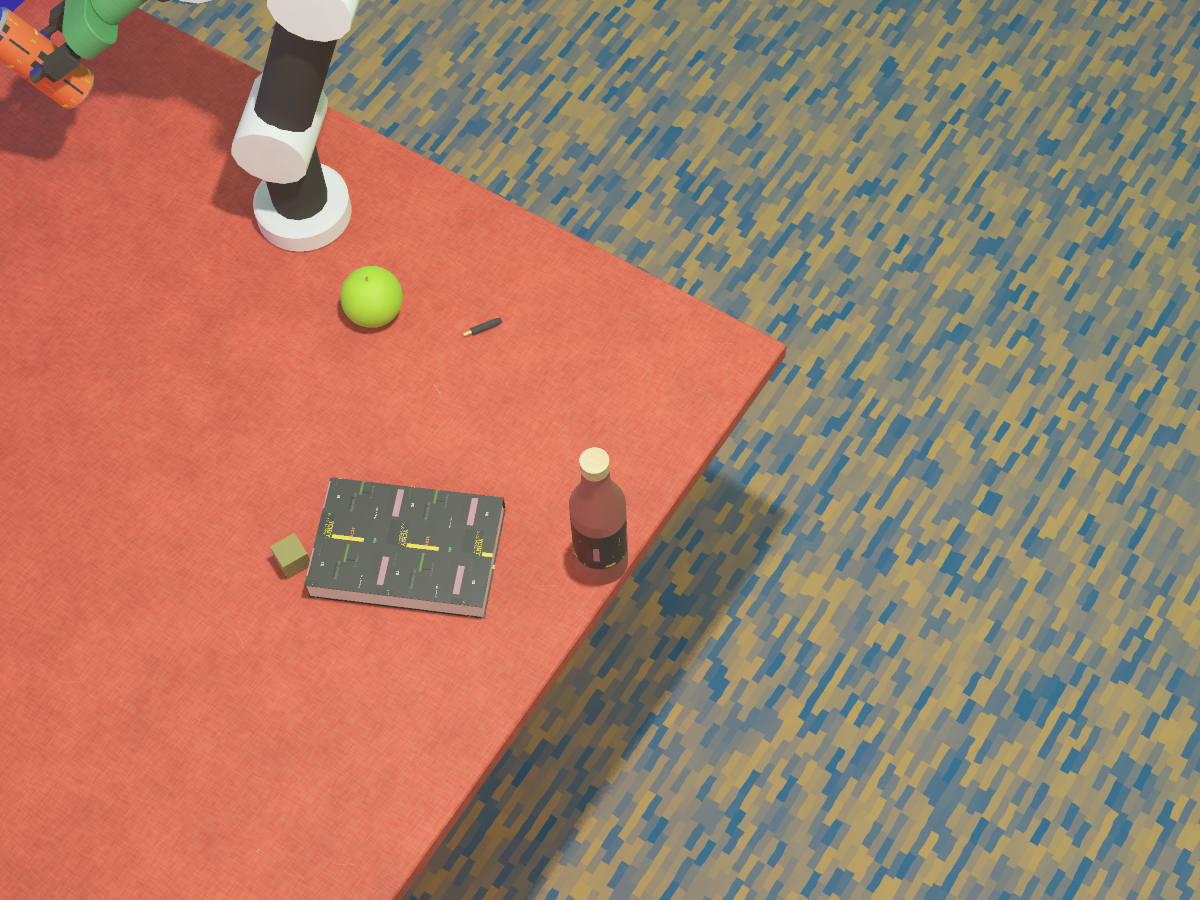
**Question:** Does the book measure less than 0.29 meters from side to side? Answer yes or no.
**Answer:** Yes.

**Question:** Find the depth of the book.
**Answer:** Approximately 2.07 meters.

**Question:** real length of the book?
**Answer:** Approximately 0.20 meters.

